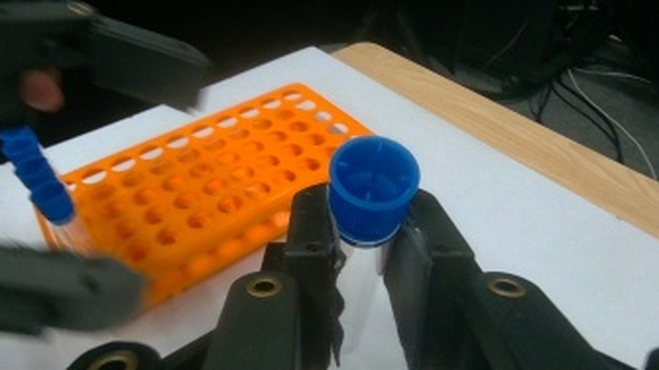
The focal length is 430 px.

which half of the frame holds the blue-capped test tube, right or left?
Left
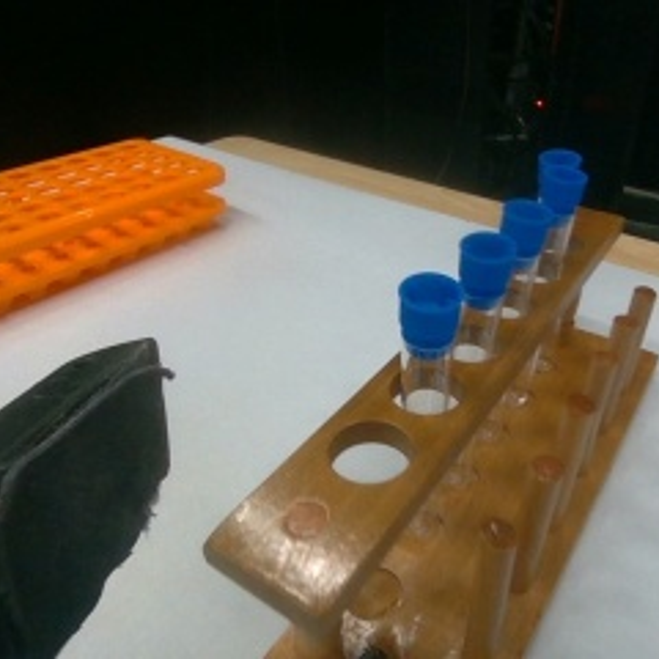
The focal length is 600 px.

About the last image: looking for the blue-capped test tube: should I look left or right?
Right
